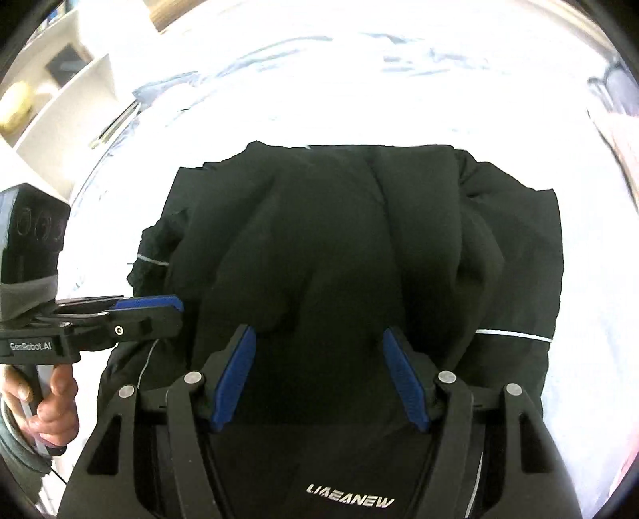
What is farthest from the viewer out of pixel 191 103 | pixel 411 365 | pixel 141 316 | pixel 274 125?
pixel 191 103

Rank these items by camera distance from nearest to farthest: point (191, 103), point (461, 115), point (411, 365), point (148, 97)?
point (411, 365)
point (461, 115)
point (191, 103)
point (148, 97)

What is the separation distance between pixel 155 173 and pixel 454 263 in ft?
1.75

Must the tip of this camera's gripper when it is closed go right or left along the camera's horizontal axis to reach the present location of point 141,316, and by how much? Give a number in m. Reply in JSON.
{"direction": "left", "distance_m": 0.105}

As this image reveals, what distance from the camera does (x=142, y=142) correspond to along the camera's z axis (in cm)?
53.8

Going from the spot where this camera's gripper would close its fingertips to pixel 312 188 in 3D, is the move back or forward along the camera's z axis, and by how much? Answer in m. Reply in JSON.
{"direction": "forward", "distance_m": 0.029}

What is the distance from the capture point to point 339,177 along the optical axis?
16.2 cm

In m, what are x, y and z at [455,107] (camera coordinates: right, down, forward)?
(0.211, -0.242, 0.274)

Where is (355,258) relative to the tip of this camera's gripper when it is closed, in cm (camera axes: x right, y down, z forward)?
(2.1, -4.1, 1.3)

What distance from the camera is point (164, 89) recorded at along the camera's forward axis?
600 millimetres

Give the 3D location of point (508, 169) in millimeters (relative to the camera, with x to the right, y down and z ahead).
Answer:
(236, -120, 219)

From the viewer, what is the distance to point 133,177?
0.44 m

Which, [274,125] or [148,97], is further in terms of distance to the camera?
[148,97]

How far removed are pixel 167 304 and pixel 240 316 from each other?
0.05 metres

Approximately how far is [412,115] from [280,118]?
0.21 m

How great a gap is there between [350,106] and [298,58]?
26.8cm

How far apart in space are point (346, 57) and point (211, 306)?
548mm

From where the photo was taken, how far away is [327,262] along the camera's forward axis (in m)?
0.14

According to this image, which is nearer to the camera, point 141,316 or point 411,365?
point 411,365

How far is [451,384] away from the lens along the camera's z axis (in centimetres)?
6.7

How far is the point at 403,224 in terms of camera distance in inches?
5.68

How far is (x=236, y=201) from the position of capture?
0.514 feet

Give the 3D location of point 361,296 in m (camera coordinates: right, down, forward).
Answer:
(0.024, 0.018, 0.137)

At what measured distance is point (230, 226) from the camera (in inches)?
6.13

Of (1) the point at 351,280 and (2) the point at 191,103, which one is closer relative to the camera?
(1) the point at 351,280

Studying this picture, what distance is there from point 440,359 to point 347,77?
1.575 feet

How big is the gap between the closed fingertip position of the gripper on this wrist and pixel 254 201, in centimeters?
9.6
